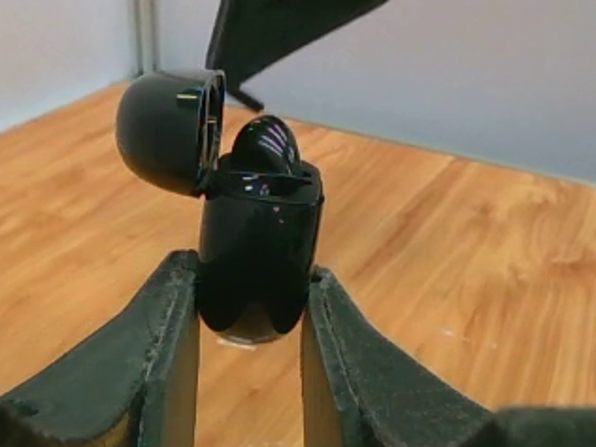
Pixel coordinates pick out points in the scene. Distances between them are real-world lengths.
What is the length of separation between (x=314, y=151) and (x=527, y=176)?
214 millimetres

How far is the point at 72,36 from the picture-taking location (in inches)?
34.98

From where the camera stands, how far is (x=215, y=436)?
42.1 centimetres

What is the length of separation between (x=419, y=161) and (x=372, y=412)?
701 millimetres

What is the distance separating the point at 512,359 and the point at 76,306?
0.981 feet

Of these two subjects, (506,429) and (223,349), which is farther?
(223,349)

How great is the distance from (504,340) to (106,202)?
0.36 meters

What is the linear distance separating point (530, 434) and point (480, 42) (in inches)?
32.37

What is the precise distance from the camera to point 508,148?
33.26 inches

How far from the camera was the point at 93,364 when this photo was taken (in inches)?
3.52

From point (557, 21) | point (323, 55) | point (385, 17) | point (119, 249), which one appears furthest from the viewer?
point (323, 55)

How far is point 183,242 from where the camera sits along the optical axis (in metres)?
0.60

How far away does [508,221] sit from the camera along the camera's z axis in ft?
2.16

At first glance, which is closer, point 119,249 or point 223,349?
point 223,349

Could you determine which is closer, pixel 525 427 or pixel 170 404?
pixel 525 427

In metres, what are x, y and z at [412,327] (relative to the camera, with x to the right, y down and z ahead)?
(0.078, 0.071, 0.517)

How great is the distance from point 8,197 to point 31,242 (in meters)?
0.09

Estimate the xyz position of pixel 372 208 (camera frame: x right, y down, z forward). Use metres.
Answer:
(0.066, -0.014, 0.669)

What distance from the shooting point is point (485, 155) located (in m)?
0.86

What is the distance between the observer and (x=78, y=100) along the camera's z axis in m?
0.88

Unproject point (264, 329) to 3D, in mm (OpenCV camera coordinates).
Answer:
(-6, 17, 123)

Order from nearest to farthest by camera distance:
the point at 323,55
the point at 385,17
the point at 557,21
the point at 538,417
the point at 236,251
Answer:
the point at 538,417, the point at 236,251, the point at 557,21, the point at 385,17, the point at 323,55

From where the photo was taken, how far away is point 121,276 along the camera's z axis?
0.56 metres
